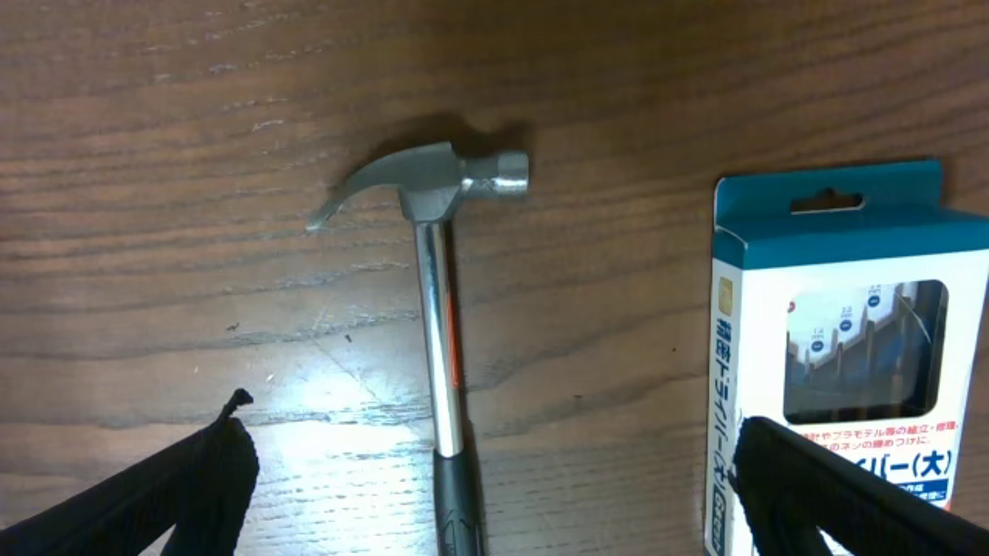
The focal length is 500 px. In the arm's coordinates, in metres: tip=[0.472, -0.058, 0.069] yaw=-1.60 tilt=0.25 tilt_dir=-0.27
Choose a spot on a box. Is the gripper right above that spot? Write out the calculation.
Box: pixel (850, 283)
Spot straight below the gripper: (477, 334)
Gap right in the picture ≈ 0.111 m
Gap up in the picture ≈ 0.022 m
Picture right, in the arm's axes = (cos(yaw), sin(yaw)) = (cos(-1.60), sin(-1.60)) = (-0.029, -1.000)
Picture up, in the arm's axes = (-sin(yaw), cos(yaw)) = (1.000, -0.029)
Move = gap right × picture right + gap up × picture up = 0.111 × (-0.029, -1.000) + 0.022 × (1.000, -0.029) = (0.019, -0.112) m
New position = tip + move = (0.472, -0.058) + (0.019, -0.112) = (0.491, -0.170) m
Length of the move = √(0.019² + (-0.112)²) = 0.114 m
Lined up (within 0.02 m)? 0.114 ≥ 0.02, so no
